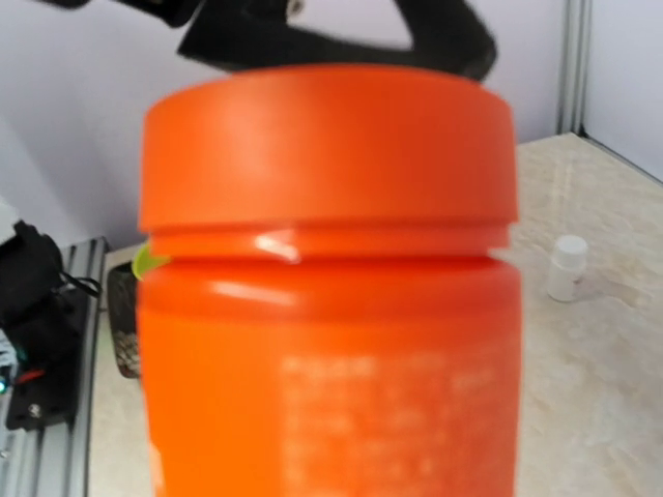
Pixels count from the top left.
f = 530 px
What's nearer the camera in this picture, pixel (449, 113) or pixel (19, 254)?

pixel (449, 113)

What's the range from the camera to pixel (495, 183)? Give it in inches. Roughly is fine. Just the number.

2

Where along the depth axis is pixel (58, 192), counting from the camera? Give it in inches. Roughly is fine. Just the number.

26

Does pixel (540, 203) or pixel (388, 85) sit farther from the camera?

pixel (540, 203)

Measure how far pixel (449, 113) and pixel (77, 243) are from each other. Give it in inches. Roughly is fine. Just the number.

29

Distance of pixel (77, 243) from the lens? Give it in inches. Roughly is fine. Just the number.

27

